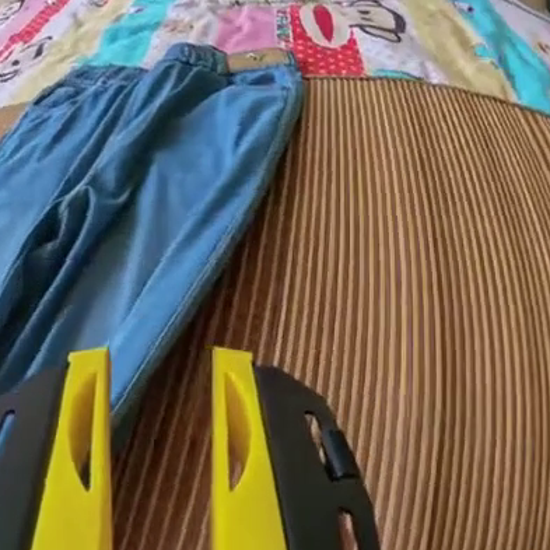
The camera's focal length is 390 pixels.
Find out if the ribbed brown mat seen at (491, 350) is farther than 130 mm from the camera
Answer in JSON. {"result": true}
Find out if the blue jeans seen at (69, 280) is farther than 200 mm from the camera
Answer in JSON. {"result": true}
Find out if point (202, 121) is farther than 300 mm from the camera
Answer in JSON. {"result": true}
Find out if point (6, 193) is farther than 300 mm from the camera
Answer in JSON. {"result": true}
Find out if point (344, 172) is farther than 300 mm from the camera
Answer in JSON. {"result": true}
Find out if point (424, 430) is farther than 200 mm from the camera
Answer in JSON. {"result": true}
